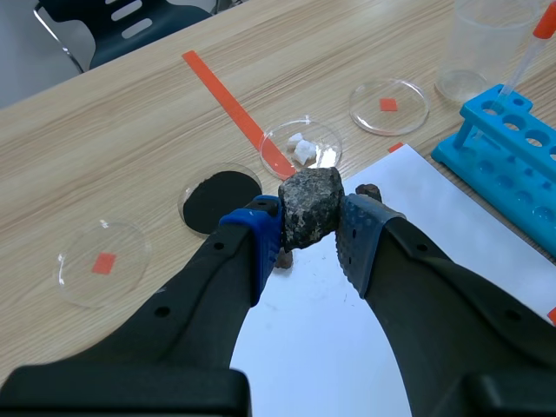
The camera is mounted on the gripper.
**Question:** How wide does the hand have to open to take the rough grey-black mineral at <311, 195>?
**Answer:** Roughly 0.024 meters.

